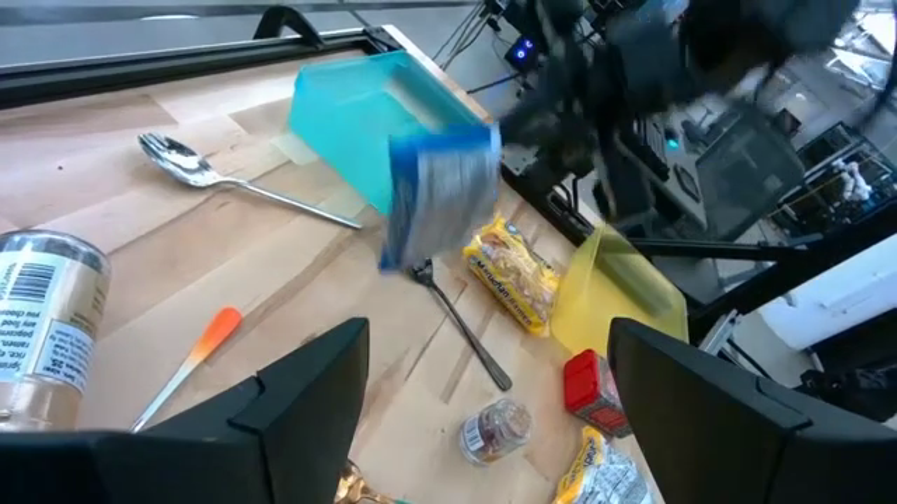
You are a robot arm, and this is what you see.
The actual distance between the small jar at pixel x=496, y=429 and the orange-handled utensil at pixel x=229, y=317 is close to 0.222 m.
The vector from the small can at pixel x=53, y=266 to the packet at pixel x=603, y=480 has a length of 0.428 m.
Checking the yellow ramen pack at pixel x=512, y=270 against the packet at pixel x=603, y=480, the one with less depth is the packet.
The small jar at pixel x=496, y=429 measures 0.038 m across.
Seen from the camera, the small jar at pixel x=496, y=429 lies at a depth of 0.361 m.
